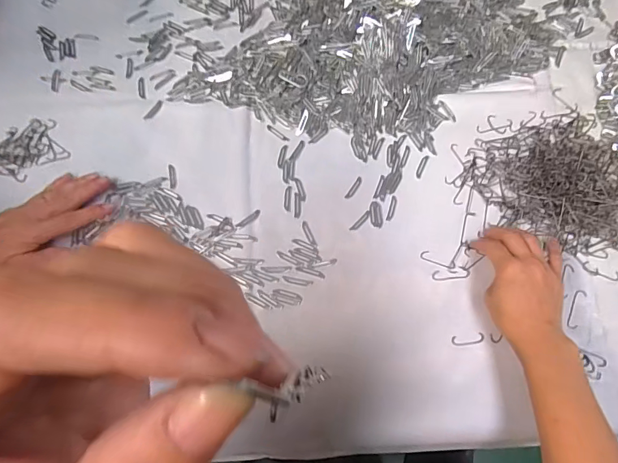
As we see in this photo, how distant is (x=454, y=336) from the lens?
15.95 inches

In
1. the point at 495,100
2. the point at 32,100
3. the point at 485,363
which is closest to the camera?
the point at 485,363

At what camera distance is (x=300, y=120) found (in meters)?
0.520

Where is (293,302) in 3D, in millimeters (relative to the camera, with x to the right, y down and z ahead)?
(-15, 81, 446)

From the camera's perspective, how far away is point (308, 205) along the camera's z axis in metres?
0.484

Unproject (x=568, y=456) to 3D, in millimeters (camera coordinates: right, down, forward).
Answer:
(196, 170, 261)

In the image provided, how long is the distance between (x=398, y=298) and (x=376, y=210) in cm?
10.9

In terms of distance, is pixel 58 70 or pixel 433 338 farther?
pixel 58 70

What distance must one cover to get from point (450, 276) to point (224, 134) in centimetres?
32.9

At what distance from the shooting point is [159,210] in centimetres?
50.7

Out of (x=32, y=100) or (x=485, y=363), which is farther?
(x=32, y=100)

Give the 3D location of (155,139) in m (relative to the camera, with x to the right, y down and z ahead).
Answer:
(-0.185, -0.111, 0.542)

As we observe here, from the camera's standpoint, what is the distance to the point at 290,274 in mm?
459

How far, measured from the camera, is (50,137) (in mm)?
563

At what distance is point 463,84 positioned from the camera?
0.508 m

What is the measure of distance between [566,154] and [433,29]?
0.230m

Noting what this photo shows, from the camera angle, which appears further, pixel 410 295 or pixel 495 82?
pixel 495 82

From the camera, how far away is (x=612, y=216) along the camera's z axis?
41.5 centimetres

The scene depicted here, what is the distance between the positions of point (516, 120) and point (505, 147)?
0.043 meters

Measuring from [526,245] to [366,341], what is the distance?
7.62 inches

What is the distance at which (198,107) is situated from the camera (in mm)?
549

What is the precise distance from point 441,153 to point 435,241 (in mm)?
115

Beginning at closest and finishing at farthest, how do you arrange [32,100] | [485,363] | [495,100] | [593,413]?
[593,413] < [485,363] < [495,100] < [32,100]
